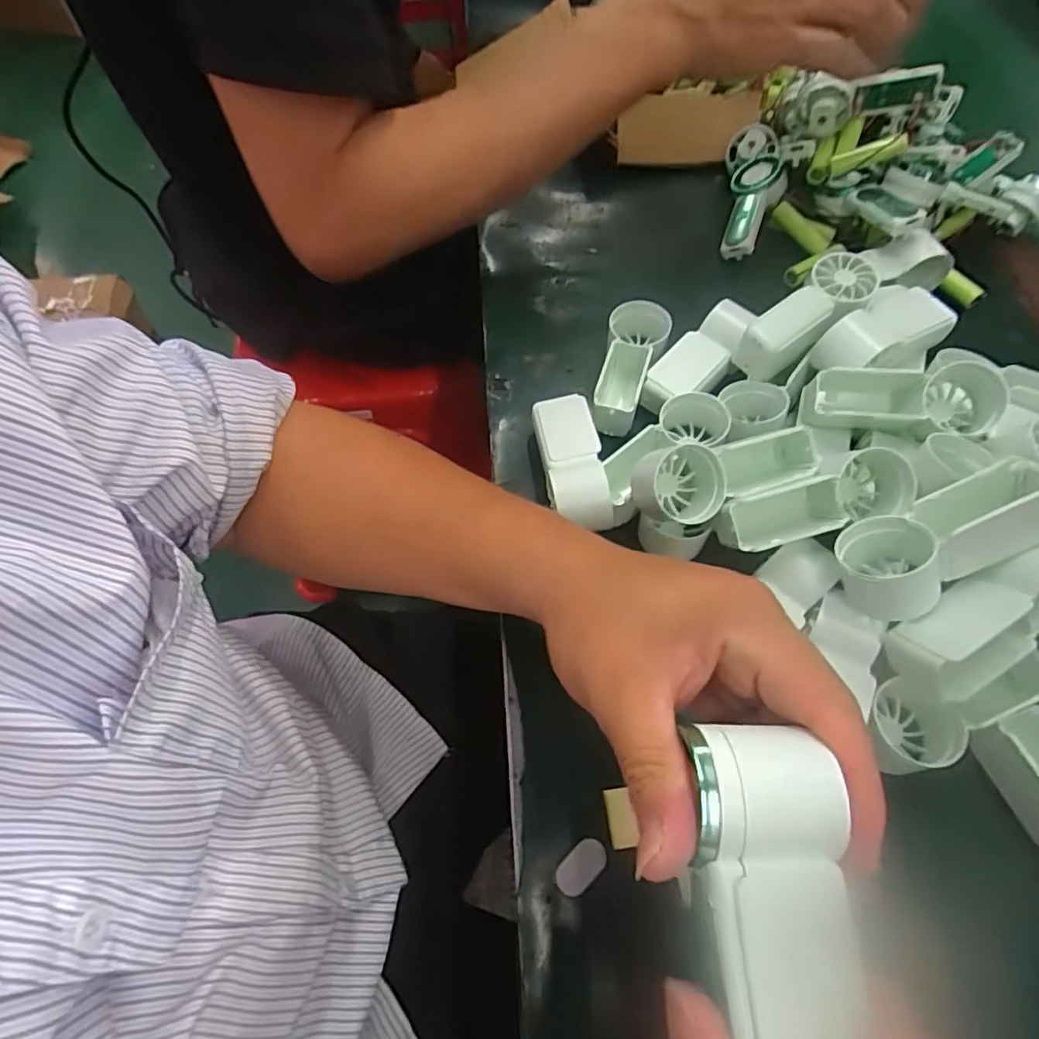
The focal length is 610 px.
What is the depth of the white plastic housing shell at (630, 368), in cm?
39.9
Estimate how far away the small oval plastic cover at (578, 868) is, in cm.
27.5
